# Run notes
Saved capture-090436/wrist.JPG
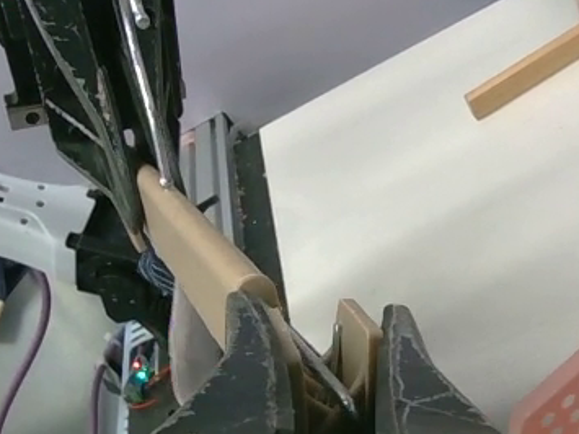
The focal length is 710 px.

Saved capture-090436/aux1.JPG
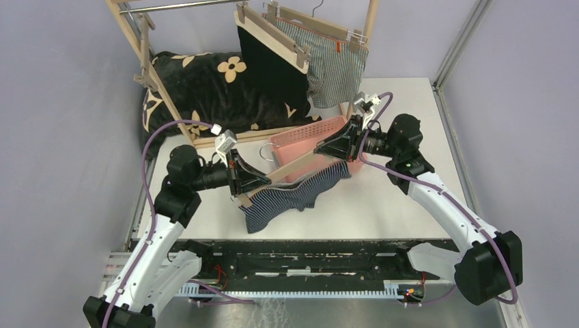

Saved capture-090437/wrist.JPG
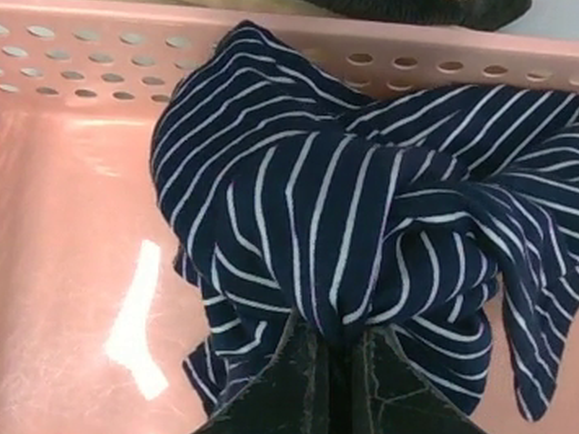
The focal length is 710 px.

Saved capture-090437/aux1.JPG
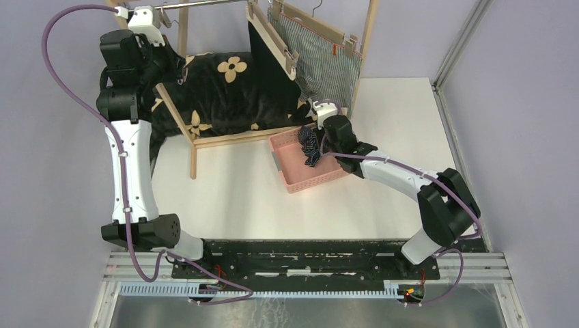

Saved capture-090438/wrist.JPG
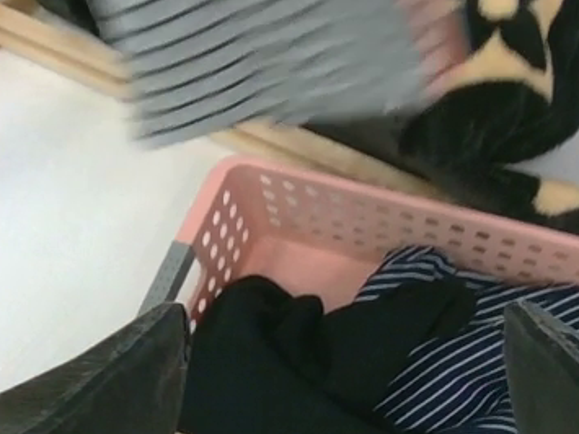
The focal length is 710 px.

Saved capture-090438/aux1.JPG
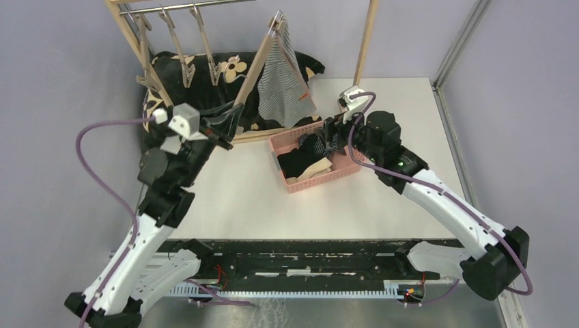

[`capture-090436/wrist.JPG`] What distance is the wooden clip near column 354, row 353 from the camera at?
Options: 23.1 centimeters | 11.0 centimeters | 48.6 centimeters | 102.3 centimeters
11.0 centimeters

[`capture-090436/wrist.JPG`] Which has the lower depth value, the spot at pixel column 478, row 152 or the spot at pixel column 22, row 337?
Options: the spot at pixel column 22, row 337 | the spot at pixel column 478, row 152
the spot at pixel column 478, row 152

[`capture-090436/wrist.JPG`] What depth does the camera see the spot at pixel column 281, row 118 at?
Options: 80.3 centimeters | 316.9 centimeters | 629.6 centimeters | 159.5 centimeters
80.3 centimeters

